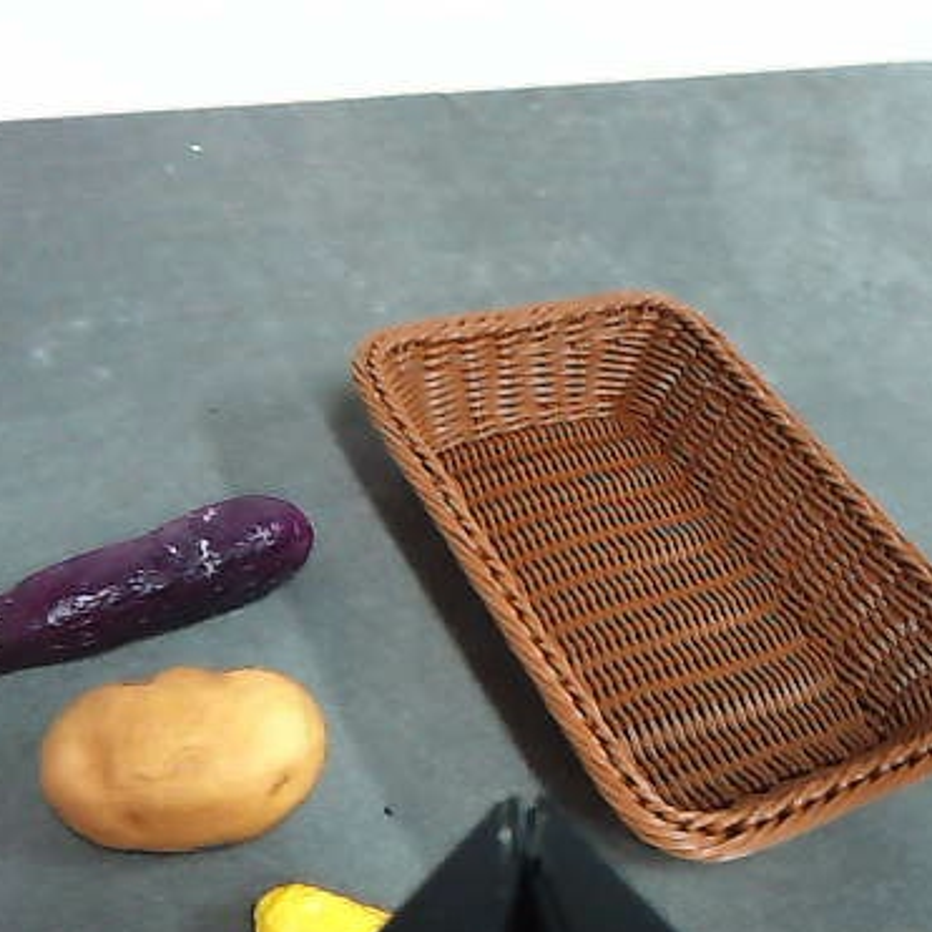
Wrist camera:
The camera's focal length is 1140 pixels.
Operator: Hand placement for shoving the eggplant near (111, 584) away from the gripper: left or right side of it, from the camera's view?
Robot: right
Operator: Would taping a card over the right half of the image leave the eggplant near (111, 584) mostly uncovered?
Robot: yes
